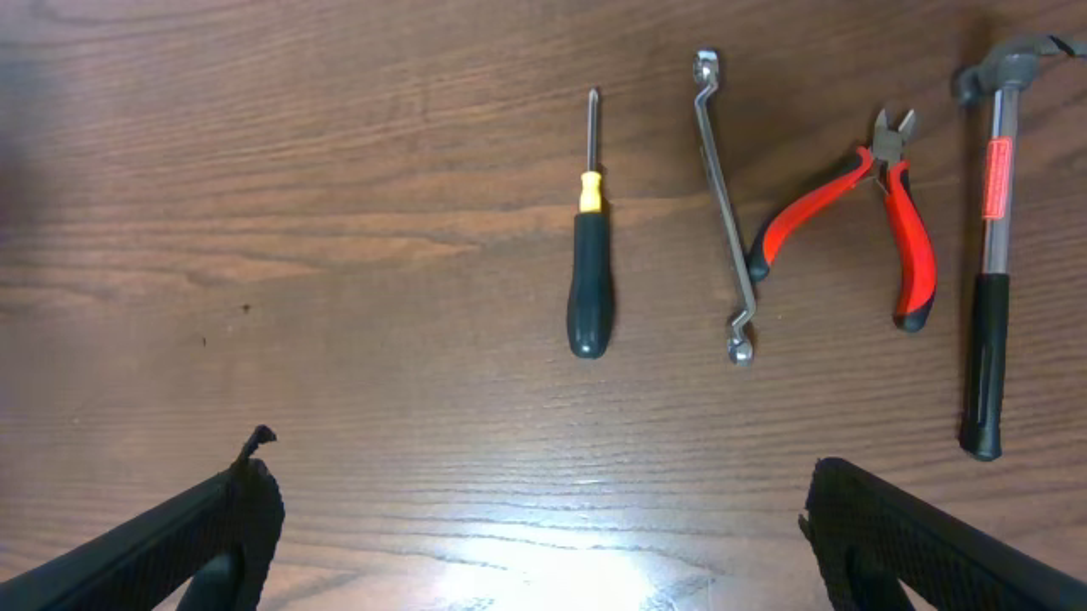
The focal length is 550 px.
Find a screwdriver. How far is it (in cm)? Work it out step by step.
Pixel: (590, 306)
Edge pixels: (591, 89), (591, 357)
Size in the image = 357 - 89 = 268 px
True size ≈ 15.1 cm
Depth = focal length × true size / size in the image = 550 × 15.1 / 268 = 31.0 cm
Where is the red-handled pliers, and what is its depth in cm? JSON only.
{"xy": [880, 155], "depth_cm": 26.2}
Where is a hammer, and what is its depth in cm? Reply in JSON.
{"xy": [1002, 77], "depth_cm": 23.3}
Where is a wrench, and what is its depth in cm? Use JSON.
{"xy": [707, 65], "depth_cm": 28.7}
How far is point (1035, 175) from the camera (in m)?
0.25
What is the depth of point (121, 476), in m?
0.36
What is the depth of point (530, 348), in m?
0.30
